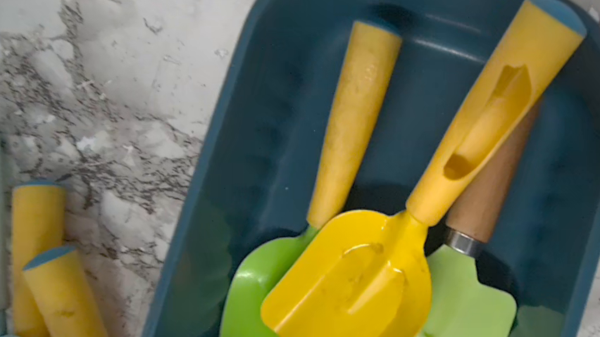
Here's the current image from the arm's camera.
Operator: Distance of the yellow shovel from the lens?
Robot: about 21.6 centimeters
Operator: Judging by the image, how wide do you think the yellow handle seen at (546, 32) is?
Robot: about 2.2 centimeters
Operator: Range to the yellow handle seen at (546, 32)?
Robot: about 17.7 centimeters
